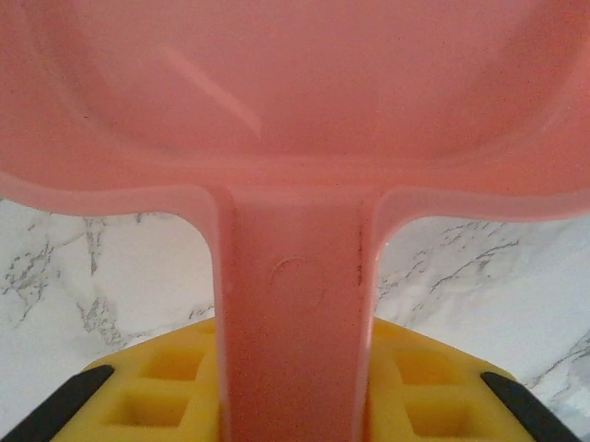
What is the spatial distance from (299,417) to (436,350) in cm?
3.0

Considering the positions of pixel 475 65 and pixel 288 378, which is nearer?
pixel 288 378

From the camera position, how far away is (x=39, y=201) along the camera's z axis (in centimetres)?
6.1

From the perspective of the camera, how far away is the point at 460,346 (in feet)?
0.434

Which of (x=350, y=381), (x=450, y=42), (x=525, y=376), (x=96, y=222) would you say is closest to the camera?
(x=350, y=381)

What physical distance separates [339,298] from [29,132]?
73 mm

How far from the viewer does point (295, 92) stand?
9.1 centimetres

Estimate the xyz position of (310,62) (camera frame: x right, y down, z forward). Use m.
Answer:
(0.004, -0.039, 0.089)

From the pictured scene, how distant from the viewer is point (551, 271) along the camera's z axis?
4.61 inches

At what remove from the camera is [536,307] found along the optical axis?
0.123 meters

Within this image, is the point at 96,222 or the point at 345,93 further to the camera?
the point at 96,222

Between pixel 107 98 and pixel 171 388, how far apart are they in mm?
73

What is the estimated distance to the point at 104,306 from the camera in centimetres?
13.0

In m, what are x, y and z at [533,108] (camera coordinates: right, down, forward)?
(0.059, -0.028, 0.088)

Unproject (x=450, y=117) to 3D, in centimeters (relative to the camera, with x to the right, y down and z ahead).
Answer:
(4.0, -2.6, 9.1)

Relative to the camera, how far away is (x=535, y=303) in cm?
12.3

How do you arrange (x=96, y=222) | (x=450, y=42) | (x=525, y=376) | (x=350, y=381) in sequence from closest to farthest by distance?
(x=350, y=381) → (x=450, y=42) → (x=96, y=222) → (x=525, y=376)

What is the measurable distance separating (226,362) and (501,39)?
9.4cm

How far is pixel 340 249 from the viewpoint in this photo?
0.191 feet

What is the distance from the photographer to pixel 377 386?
0.205ft

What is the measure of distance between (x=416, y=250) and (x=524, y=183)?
0.054 metres

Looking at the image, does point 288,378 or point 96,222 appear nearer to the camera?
point 288,378

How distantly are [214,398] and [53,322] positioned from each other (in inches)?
4.23
